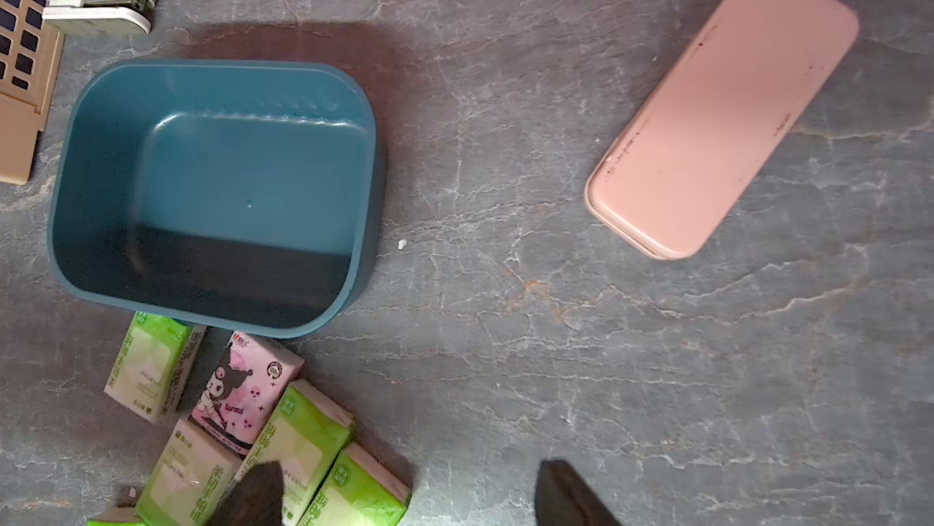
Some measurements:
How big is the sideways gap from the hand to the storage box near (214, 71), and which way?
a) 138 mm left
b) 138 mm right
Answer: a)
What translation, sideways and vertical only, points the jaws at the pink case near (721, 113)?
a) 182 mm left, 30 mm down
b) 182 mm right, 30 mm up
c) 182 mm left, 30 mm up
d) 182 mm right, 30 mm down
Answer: b)
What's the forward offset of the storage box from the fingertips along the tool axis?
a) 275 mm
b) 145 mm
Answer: a)
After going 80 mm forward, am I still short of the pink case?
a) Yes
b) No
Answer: a)
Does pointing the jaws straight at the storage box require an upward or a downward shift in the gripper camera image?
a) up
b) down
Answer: a)
